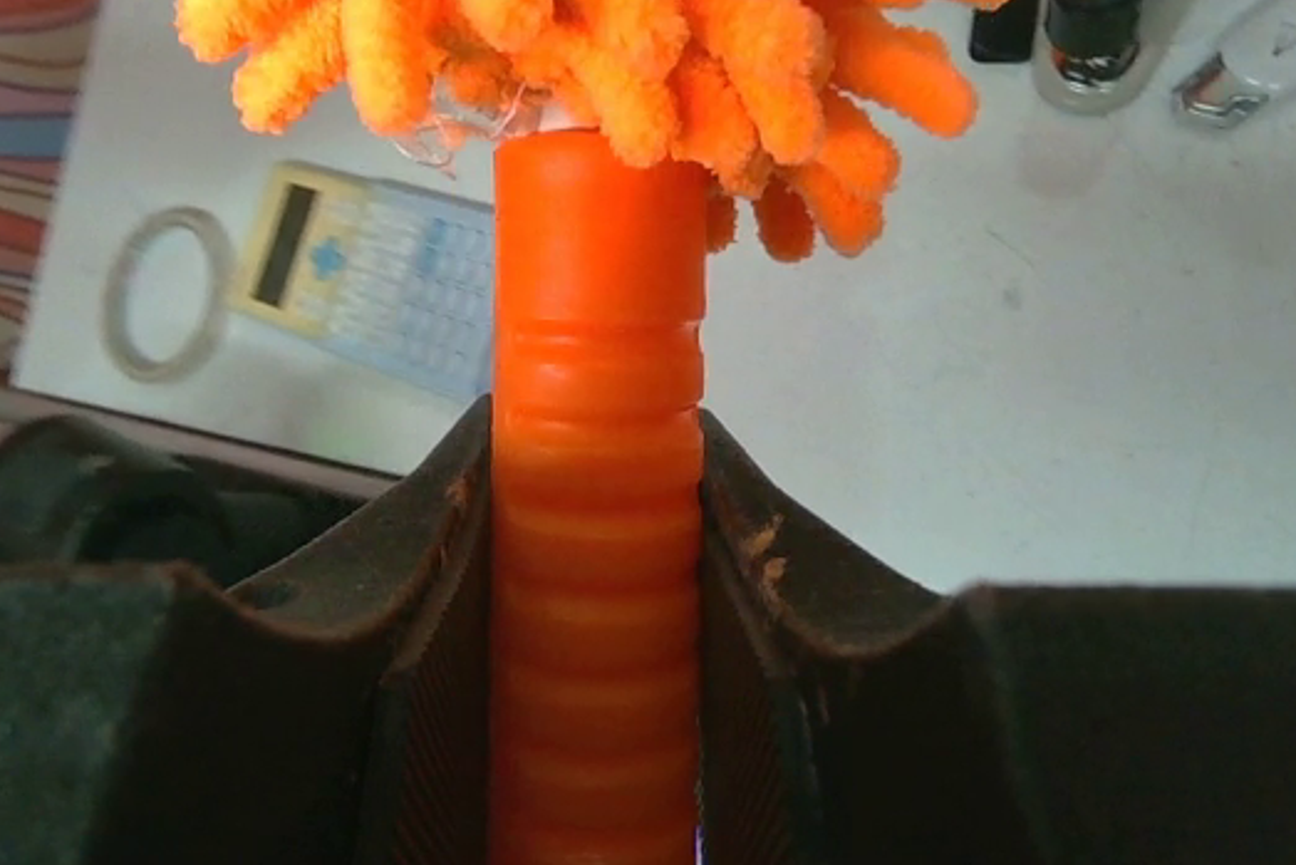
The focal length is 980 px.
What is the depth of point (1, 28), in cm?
61.3
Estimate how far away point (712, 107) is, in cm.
9.8
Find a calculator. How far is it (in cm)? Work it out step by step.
Position in the image: (375, 268)
Opposite edges: (354, 360), (403, 183)
Size in the image = sqrt((403 - 354)**2 + (360 - 183)**2) = 184 px
Physical size ~ 8.3 cm
Distance from the camera = focal length * physical size / size in the image = 980 * 8.3 / 184 = 44.2 cm
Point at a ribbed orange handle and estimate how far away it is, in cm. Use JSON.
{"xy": [600, 251], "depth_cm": 10.5}
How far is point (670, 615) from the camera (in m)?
0.107
